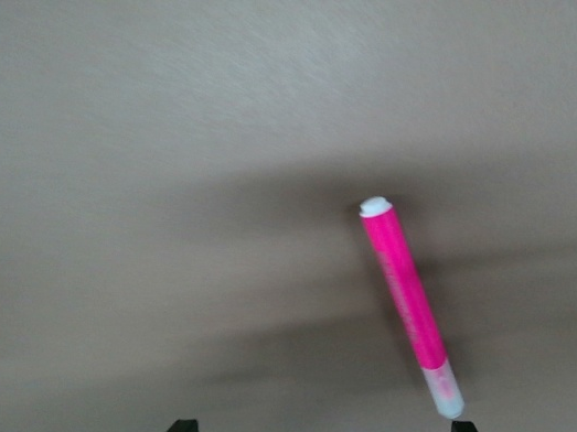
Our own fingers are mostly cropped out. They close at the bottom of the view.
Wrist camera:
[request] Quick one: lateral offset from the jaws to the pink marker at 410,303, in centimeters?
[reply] 4.0 cm to the right
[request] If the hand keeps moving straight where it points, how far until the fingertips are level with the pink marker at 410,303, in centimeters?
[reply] 6.0 cm
